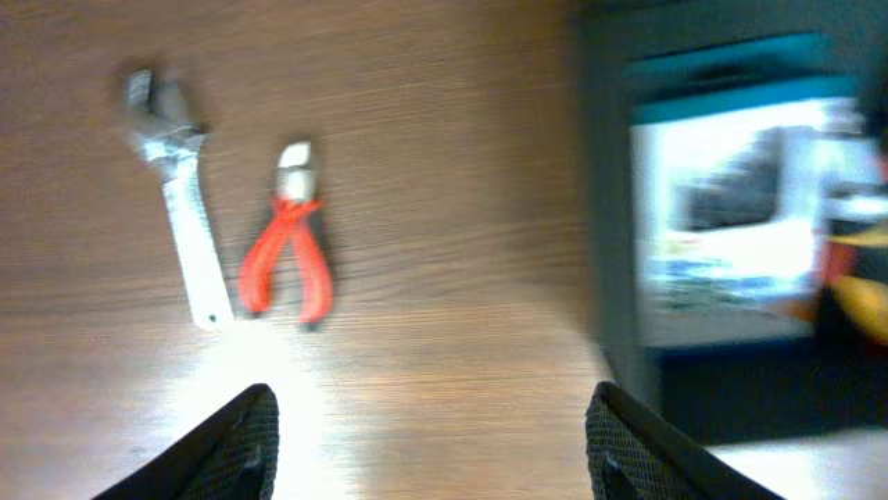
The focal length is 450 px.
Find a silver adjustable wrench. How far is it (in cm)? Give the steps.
Location: (168, 138)
Opposite edges: (144, 70), (232, 320)
Span in pixels = √((232 − 144)² + (320 − 70)²) = 265 px
Physical span ≈ 14.8 cm
Depth = focal length × physical span / span in pixels = 450 × 14.8 / 265 = 25.1 cm
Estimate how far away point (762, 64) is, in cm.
19.9
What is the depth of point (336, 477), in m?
0.33
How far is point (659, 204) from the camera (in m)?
0.21
